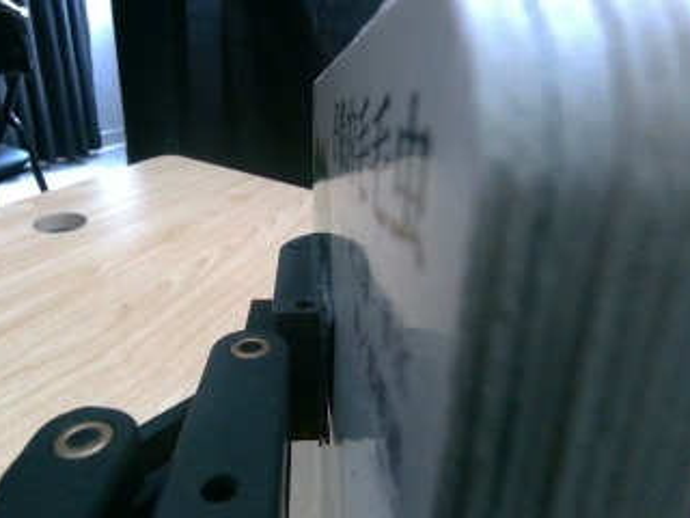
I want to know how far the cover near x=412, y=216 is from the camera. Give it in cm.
5.5 centimeters
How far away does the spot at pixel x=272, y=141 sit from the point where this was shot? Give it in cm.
152.8 centimeters
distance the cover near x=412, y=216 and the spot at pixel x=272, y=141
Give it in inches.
60.7 inches
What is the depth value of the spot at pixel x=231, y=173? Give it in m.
0.630 meters
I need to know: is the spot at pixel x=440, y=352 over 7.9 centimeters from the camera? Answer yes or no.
no
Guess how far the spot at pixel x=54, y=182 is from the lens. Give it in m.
1.938 meters
